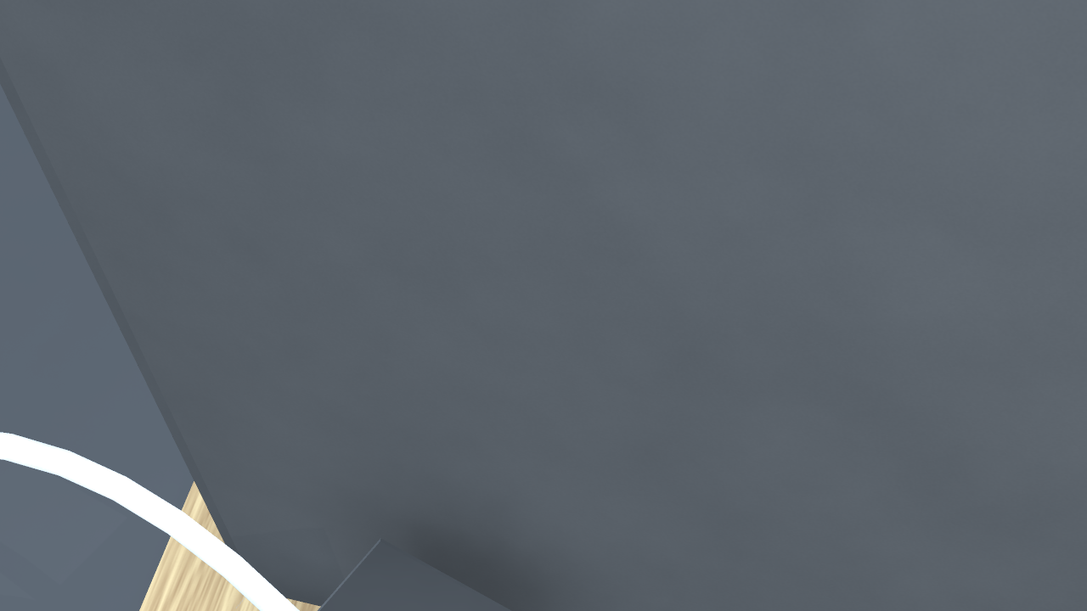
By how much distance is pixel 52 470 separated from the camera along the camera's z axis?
0.49m

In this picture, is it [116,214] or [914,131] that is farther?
[116,214]

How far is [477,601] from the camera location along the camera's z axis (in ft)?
1.69

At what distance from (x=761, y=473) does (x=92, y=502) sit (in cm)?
33.5

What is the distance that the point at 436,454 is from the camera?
0.50m

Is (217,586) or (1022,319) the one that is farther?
(217,586)

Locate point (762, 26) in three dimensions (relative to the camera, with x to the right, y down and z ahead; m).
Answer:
(0.047, -0.060, 0.336)

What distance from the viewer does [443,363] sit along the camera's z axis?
46.6cm

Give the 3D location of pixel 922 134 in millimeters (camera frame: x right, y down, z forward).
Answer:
(84, -38, 343)

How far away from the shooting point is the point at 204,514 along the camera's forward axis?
2.144ft

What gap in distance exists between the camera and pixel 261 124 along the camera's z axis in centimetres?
41.4

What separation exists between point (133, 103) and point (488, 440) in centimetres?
15.0

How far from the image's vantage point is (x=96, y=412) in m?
0.70

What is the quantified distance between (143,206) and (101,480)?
9.7cm

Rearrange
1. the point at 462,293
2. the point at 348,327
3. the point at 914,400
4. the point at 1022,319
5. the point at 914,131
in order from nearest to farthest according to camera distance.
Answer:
the point at 914,131, the point at 1022,319, the point at 914,400, the point at 462,293, the point at 348,327

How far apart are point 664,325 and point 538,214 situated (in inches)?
1.87

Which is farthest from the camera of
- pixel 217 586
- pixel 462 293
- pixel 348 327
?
pixel 217 586

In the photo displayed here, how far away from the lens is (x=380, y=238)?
433 mm

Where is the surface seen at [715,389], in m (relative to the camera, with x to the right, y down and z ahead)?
(0.048, 0.023, 0.432)

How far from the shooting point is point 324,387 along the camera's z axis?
19.58 inches

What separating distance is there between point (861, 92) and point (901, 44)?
16mm

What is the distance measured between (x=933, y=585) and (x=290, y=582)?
0.26 meters

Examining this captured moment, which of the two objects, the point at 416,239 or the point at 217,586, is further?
the point at 217,586
